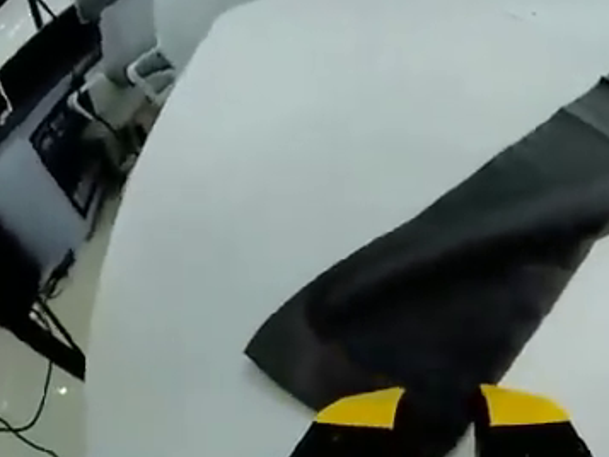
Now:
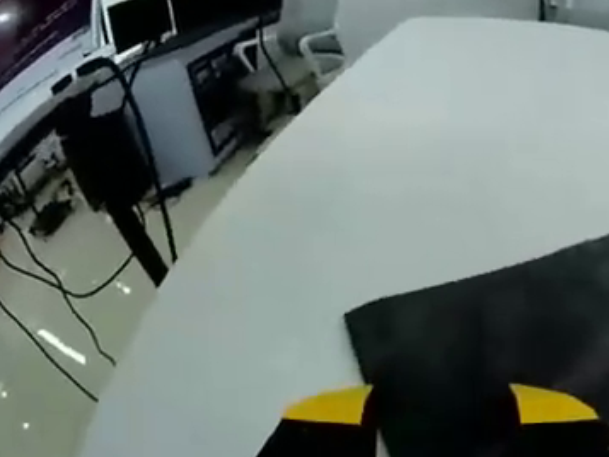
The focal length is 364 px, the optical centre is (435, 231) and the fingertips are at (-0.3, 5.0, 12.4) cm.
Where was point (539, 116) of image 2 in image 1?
[375, 73]
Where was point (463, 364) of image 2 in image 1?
[371, 353]
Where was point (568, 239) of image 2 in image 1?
[434, 196]
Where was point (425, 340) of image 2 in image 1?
[330, 343]
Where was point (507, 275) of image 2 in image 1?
[380, 246]
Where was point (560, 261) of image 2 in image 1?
[429, 219]
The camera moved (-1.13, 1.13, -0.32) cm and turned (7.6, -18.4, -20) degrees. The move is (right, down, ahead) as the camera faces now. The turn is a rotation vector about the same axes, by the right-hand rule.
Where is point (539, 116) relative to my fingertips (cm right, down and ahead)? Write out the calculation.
Same point in image 1: (375, 73)
Lens distortion: too large to triangulate
Depth by eye ~ 31.6 cm
Right of the camera ~ 9.7 cm
Down from the camera ~ -10.6 cm
From the fingertips = (right, down, depth) - fingertips = (9.7, -10.6, 31.6) - (-0.3, 5.0, 12.4) = (10.0, -15.6, 19.2) cm
Between the fingers? no
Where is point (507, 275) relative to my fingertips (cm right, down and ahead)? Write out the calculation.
Same point in image 1: (380, 246)
Lens distortion: small
With the camera's turn undone = (380, 246) rotated by (-7.6, 18.4, 20) degrees = (485, 295)
Disparity in x = 485 - 507 = -22 px
Pixels from centre = 485 - 435 = 50 px
Depth = (focal length * move right - pixels from centre * move ahead) / disparity = (364 * (-1.13) - 50 * (-0.32)) / (-22) = (-411.32 - (-16)) / (-22) = -395.32 / (-22) = 18.0 cm
Right of the camera = (x - centre x) * depth / focal length = (507 - 435) * 18.0 / 364 = 3.6 cm
Down from the camera = (y - centre y) * depth / focal length = (275 - 231) * 18.0 / 364 = 2.2 cm
From the fingertips = (right, down, depth) - fingertips = (3.6, 2.2, 18.0) - (-0.3, 5.0, 12.4) = (3.9, -2.8, 5.6) cm
Between the fingers? no
